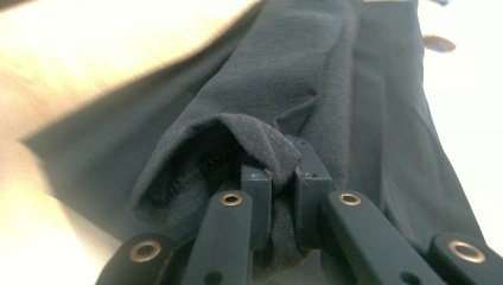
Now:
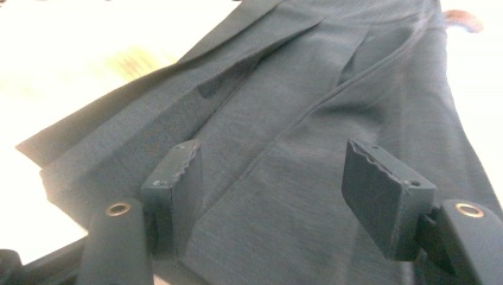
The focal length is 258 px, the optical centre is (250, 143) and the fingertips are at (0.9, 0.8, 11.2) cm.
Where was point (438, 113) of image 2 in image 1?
[414, 124]
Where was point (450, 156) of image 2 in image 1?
[422, 158]
